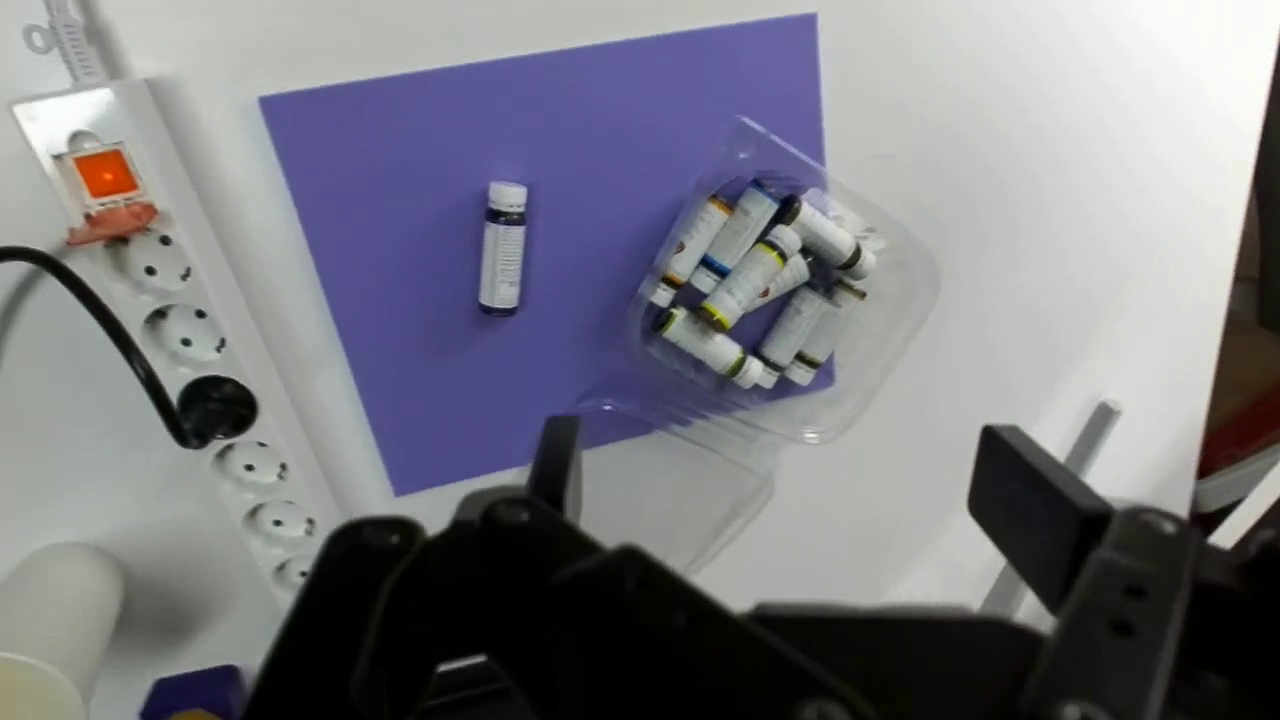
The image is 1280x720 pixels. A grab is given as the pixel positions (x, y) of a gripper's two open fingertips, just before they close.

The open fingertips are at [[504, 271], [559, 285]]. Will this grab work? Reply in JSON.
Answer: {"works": false, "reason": "finger_hits_object"}

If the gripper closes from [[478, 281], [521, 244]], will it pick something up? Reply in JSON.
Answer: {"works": false, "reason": "too_narrow"}

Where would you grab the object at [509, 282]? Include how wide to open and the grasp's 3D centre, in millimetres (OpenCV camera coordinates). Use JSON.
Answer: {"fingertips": [[465, 243], [537, 249]], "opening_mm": 43, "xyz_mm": [-86, -71, 446]}

